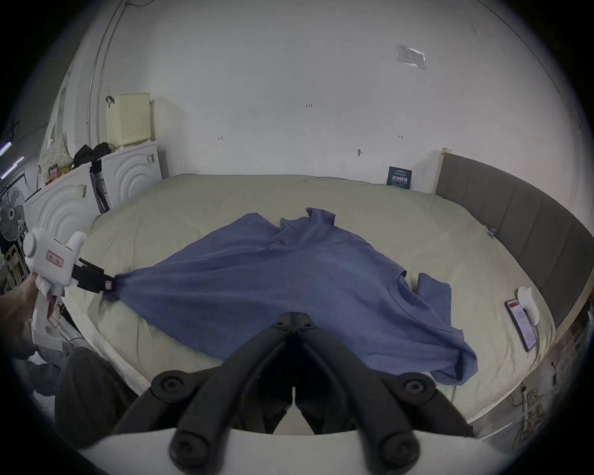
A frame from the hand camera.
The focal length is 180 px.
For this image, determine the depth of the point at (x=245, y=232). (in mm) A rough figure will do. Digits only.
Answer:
422
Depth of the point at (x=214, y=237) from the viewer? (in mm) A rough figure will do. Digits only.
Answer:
399
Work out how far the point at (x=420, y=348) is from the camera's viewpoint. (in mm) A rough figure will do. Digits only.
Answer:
180
